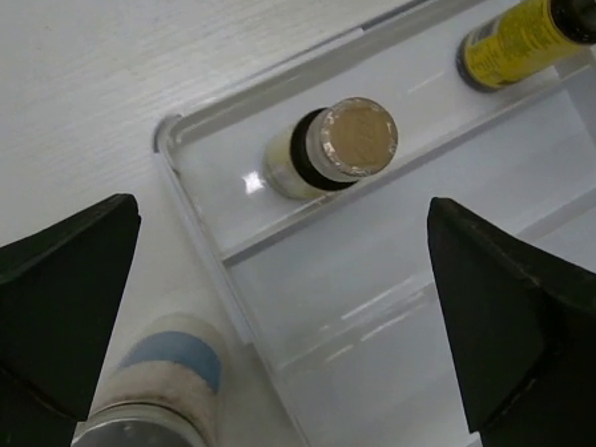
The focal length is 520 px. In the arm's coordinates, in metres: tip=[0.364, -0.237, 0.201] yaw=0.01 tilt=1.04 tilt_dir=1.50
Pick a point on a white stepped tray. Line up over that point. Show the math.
White stepped tray: at (325, 281)
Spot straight below the gripper: (251, 219)
Gap right in the image ≈ 0.048 m
Gap up in the image ≈ -0.037 m
Image right, in the arm's axes = (cos(yaw), sin(yaw)) = (cos(0.01), sin(0.01)) = (1.000, 0.010)
Image up, in the arm's axes = (-sin(yaw), cos(yaw)) = (-0.010, 1.000)
Move = gap right · image right + gap up · image up = 0.048 · (1.000, 0.010) + (-0.037) · (-0.010, 1.000) = (0.048, -0.037) m
Goal = tip + move = (0.364, -0.237) + (0.048, -0.037) = (0.412, -0.274) m
Length of the move = √(0.048² + (-0.037)²) = 0.061 m
Lined up before moving (within 0.02 m)? 0.061 ≥ 0.02, so no
